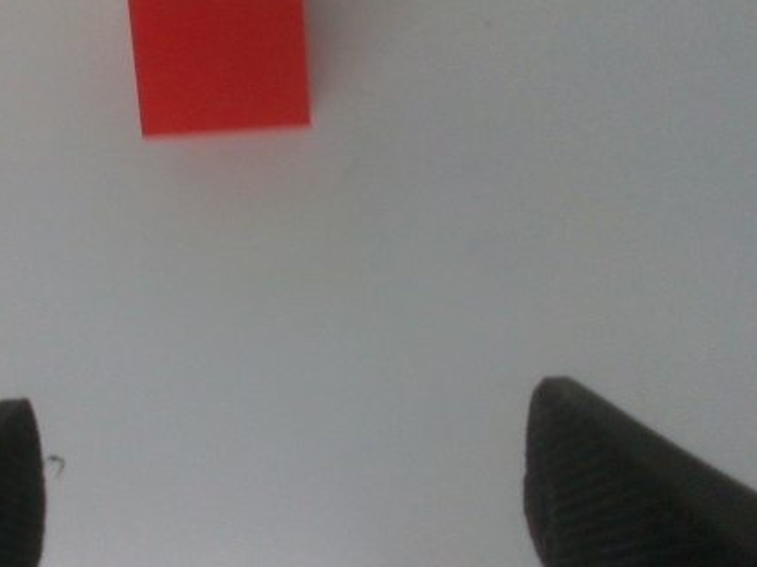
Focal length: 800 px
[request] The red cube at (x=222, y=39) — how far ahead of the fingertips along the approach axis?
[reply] Roughly 12.8 cm
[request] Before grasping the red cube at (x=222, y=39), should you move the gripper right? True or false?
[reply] False
